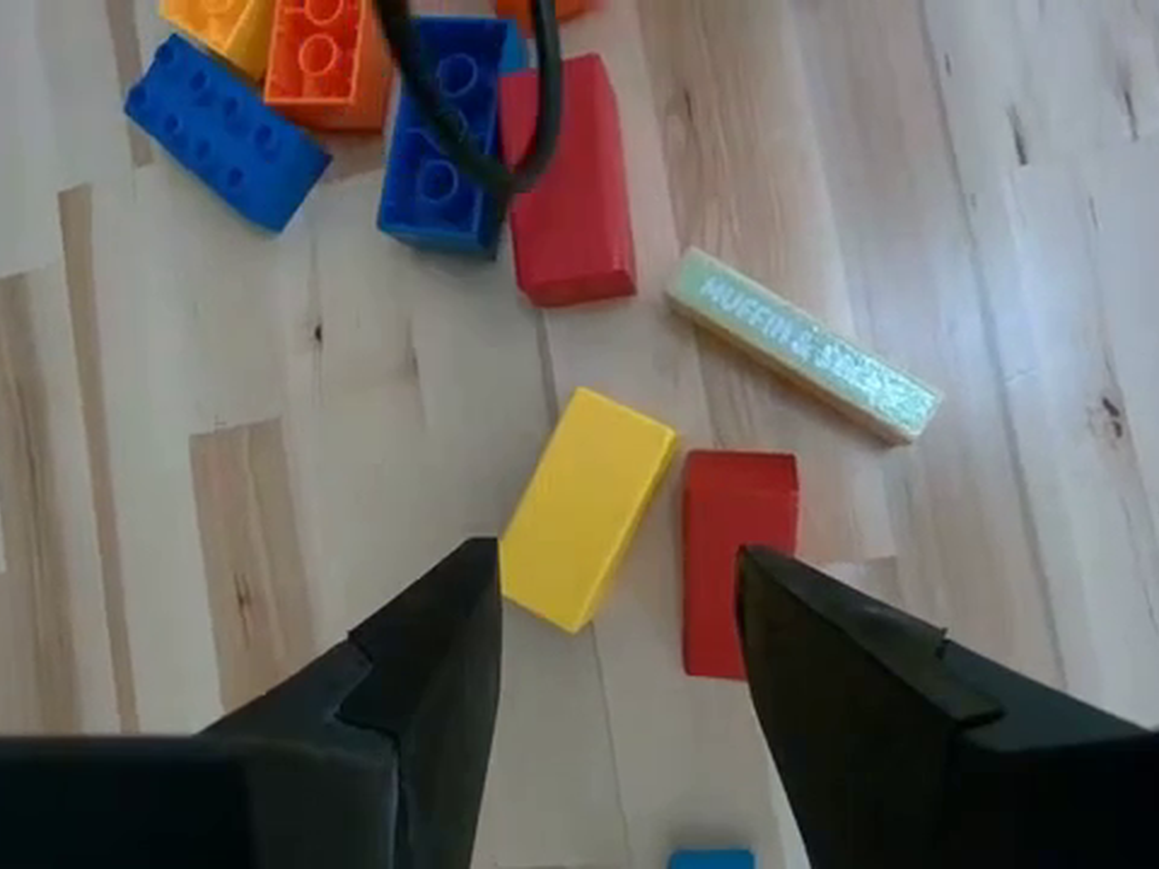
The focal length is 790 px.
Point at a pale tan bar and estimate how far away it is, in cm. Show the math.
Pixel: (802, 351)
Endpoints: (676, 273), (928, 424)
Apparent span = √((928 - 676)² + (424 - 273)²) = 294 px
True span ≈ 7.3 cm
Depth = focal length × true span / apparent span = 790 × 7.3 / 294 = 19.6 cm
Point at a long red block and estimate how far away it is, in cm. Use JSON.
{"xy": [566, 179], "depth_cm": 20.9}
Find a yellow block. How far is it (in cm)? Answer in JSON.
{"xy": [585, 510], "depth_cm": 20.5}
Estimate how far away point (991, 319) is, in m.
0.209
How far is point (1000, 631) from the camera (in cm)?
20.6
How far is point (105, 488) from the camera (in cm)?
28.1
